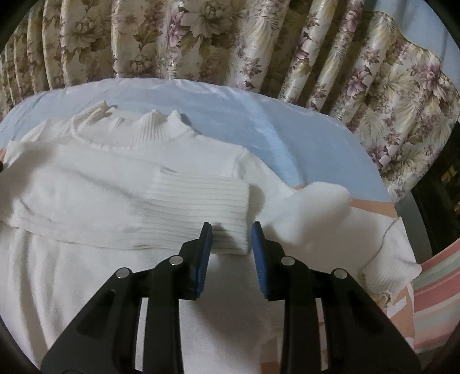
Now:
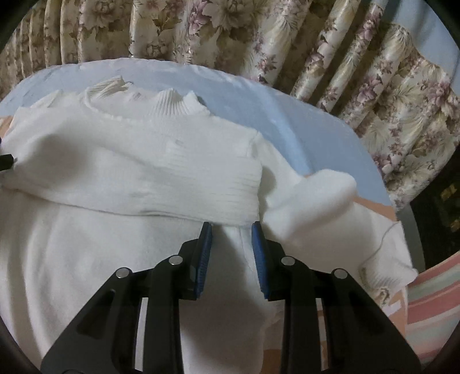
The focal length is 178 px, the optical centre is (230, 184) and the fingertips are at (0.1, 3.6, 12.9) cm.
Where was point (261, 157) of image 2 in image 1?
[249, 174]
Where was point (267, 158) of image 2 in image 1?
[255, 175]
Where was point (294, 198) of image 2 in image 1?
[287, 211]
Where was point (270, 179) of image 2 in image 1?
[259, 197]
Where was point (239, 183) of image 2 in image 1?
[225, 208]
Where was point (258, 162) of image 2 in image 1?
[245, 183]
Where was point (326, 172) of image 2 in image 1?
[317, 185]
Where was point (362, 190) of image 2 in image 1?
[359, 192]
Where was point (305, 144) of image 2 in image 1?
[297, 151]
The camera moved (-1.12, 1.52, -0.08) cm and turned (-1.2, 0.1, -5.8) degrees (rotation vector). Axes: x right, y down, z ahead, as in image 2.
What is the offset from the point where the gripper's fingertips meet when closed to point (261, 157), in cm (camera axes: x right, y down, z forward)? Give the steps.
Same point in image 1: (249, 174)
Lens distortion: small
With the camera's turn undone = (249, 174) rotated by (1.2, -0.1, 5.8) degrees = (250, 172)
Shift in y = 172 − 157 = 15 px
Pixels from centre = 172 − 184 = -12 px
Depth = (focal length × move down − pixels from centre × move ahead) / shift = (178 × 1.52 − (-12) × (-0.08)) / 15 = (270.56 − 0.96) / 15 = 269.6 / 15 = 18.0 cm
Right of the camera = (x − centre x) × depth / focal length = (261 − 230) × 18.0 / 178 = 3.1 cm
Down from the camera = (y − centre y) × depth / focal length = (157 − 184) × 18.0 / 178 = -2.7 cm
Offset = (right, down, depth) − fingertips = (3.1, -2.7, 18.0) − (0.1, 3.6, 12.9) = (3.0, -6.3, 5.1) cm
Between the fingers? no
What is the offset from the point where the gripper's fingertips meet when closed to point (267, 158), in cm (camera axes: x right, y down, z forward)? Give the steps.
Same point in image 1: (255, 175)
Lens distortion: small
With the camera's turn undone = (255, 175) rotated by (1.2, -0.1, 5.8) degrees = (256, 174)
Shift in y = 174 − 158 = 16 px
Pixels from centre = 174 − 184 = -10 px
Depth = (focal length × move down − pixels from centre × move ahead) / shift = (178 × 1.52 − (-10) × (-0.08)) / 16 = (270.56 − 0.8) / 16 = 269.76 / 16 = 16.9 cm
Right of the camera = (x − centre x) × depth / focal length = (267 − 230) × 16.9 / 178 = 3.5 cm
Down from the camera = (y − centre y) × depth / focal length = (158 − 184) × 16.9 / 178 = -2.5 cm
Offset = (right, down, depth) − fingertips = (3.5, -2.5, 16.9) − (0.1, 3.6, 12.9) = (3.4, -6.1, 4.0) cm
Between the fingers? no
